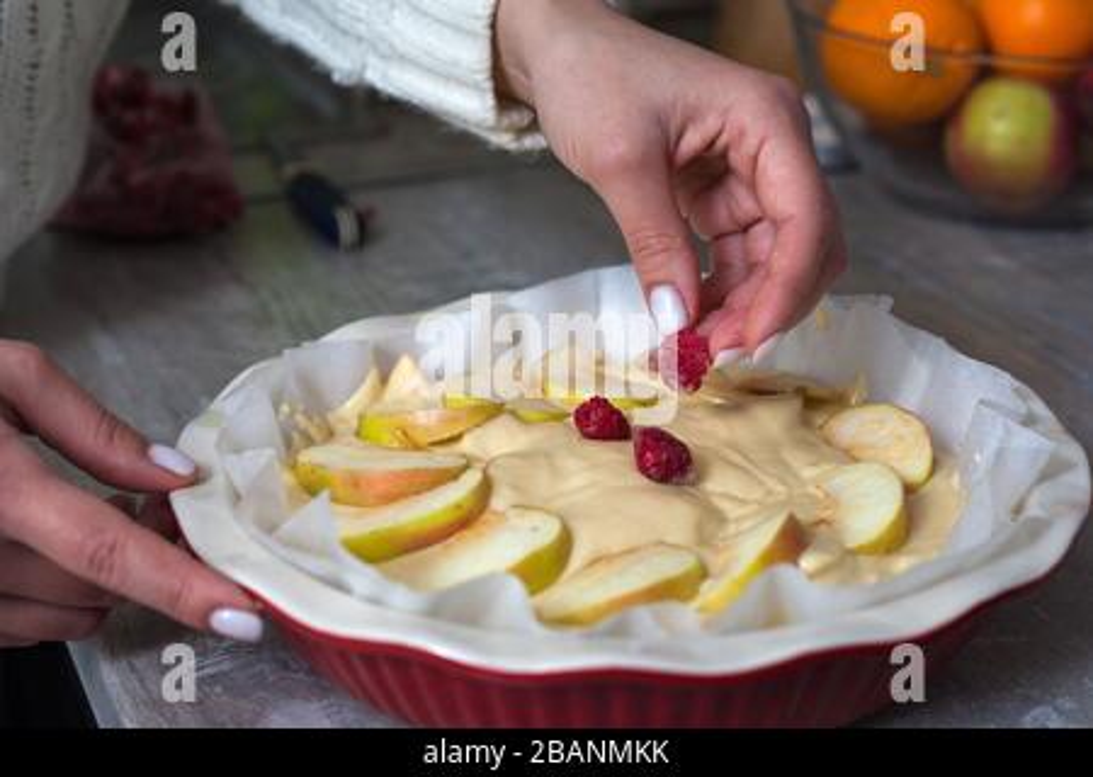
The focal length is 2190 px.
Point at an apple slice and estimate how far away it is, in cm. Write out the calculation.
Pixel: (491, 552)
Endpoints: (384, 574), (569, 537)
Span in pixels = sqrt((569 - 384)^2 + (574 - 537)^2) = 189 px
Real span ≈ 6.0 cm
Distance = focal length * real span / span in pixels = 2190 * 6.0 / 189 = 69.5 cm
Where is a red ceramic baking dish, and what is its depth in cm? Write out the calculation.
Pixel: (654, 664)
Endpoints: (210, 562), (1077, 532)
Span in pixels = sqrt((1077 - 210)^2 + (562 - 532)^2) = 868 px
Real span ≈ 26.1 cm
Distance = focal length * real span / span in pixels = 2190 * 26.1 / 868 = 65.9 cm
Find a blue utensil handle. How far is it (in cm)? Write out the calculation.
Pixel: (326, 210)
Endpoints: (290, 173), (363, 244)
Span in pixels = sqrt((363 - 290)^2 + (244 - 173)^2) = 102 px
Real span ≈ 5.2 cm
Distance = focal length * real span / span in pixels = 2190 * 5.2 / 102 = 111.6 cm
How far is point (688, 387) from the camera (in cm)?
77.6
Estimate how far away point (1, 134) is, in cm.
92.3
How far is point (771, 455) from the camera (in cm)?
76.1
